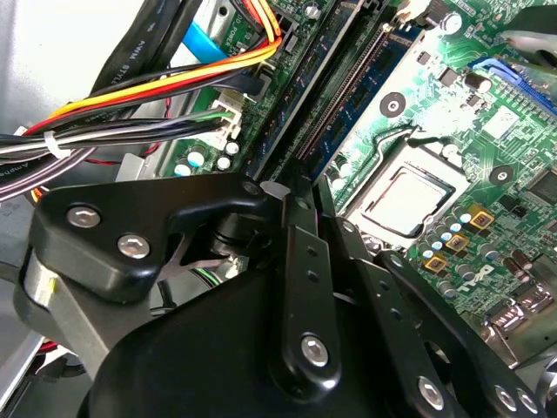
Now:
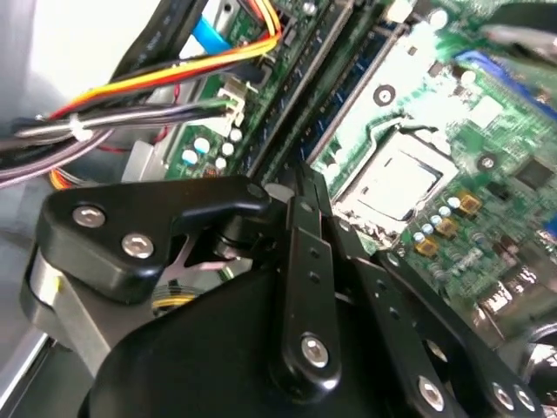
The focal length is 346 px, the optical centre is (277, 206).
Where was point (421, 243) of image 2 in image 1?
[429, 259]
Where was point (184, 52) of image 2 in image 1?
[174, 61]
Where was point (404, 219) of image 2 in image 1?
[411, 235]
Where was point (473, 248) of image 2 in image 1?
[483, 264]
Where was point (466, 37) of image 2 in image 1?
[482, 43]
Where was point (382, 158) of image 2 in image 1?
[389, 171]
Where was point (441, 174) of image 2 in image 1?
[452, 188]
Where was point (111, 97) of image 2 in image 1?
[93, 112]
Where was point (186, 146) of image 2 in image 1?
[179, 160]
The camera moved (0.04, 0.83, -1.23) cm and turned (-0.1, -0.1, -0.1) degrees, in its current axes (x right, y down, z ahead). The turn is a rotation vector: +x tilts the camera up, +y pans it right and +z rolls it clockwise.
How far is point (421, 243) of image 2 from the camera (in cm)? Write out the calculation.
Same point in image 1: (429, 259)
Lens distortion: small
Without the rotation = (429, 259) rotated by (0.1, 0.1, 0.1) degrees = (430, 259)
Shift in y = 259 - 243 = 16 px
Pixels from centre = 259 - 206 = 53 px
Depth = (focal length · move down - pixels from centre · move ahead) / shift = (346 · 0.83 - 53 · (-1.23)) / 16 = (287.18 - (-65.19)) / 16 = 352.37 / 16 = 22.0 cm
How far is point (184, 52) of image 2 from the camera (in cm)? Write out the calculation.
Same point in image 1: (174, 61)
Lens distortion: small
Without the rotation = (174, 61) rotated by (0.1, 0.1, 0.1) degrees = (175, 60)
Shift in x = 175 - 184 = -9 px, too small to triangulate
Depth by eye ≈ 12.1 cm
